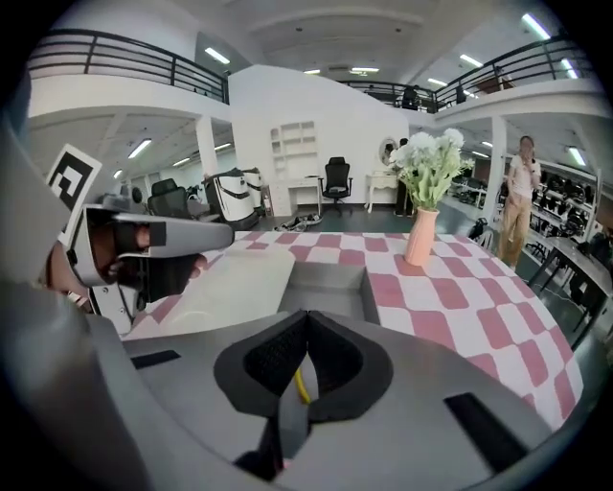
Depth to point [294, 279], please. 28cm
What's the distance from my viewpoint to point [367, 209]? 305cm
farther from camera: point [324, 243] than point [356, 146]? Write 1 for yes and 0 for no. 0
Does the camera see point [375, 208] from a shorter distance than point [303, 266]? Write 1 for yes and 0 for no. 0
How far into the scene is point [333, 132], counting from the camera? 263cm
